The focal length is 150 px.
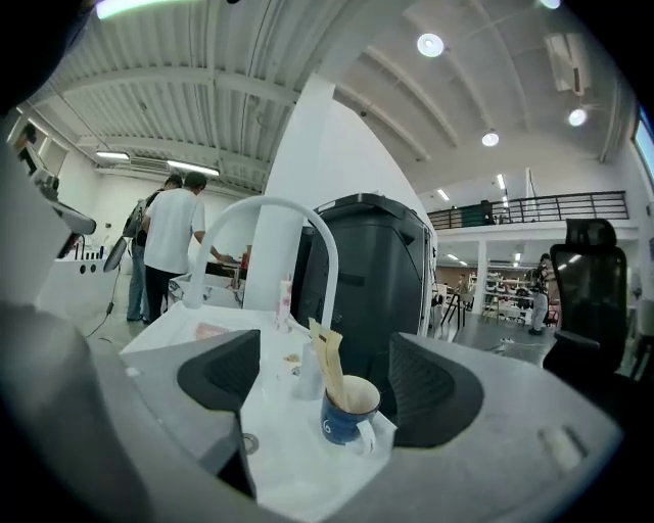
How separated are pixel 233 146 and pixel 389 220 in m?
3.13

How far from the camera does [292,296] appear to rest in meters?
0.86

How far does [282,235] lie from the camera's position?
804 millimetres

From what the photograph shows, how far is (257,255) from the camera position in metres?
0.76

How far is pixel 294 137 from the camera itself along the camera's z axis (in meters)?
0.81

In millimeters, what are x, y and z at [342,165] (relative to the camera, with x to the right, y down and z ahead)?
(248, -1235, 1872)

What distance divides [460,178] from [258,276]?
21.695 feet

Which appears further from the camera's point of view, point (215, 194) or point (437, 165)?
point (437, 165)

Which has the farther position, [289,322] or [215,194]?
[215,194]

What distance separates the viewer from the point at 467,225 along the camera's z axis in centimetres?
393.6

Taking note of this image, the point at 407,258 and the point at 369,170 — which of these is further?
the point at 369,170

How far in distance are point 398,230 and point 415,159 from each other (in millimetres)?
6853

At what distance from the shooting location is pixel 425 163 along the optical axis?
15.928 ft

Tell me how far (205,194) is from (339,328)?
4.71 m

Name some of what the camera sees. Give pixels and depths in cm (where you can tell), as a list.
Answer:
- cup (342, 417)
- toothbrush (328, 361): 13.7 cm
- white arched faucet (310, 219): 23.3 cm

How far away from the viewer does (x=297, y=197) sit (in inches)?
33.09

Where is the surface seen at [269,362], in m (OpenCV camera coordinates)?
(-0.134, 0.253, 0.326)

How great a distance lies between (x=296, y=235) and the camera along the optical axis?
2.739ft
